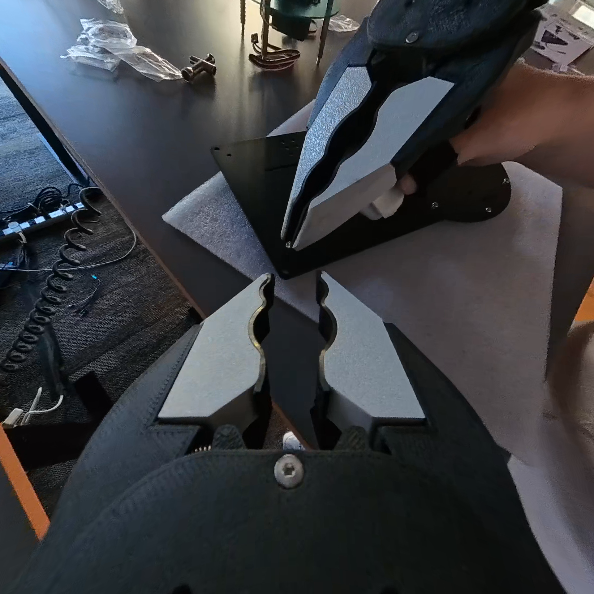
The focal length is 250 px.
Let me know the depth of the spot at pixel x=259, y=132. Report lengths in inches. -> Depth: 9.1 inches.
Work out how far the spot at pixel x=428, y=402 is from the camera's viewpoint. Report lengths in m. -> That's 0.067 meters.
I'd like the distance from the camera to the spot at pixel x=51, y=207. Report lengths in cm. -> Somewhere near 126.9 centimeters.
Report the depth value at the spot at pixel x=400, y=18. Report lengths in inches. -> 4.9 inches or so.
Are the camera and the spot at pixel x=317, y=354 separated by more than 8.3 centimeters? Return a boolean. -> true
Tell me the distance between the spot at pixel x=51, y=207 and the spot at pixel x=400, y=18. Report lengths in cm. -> Around 176.2 centimeters.
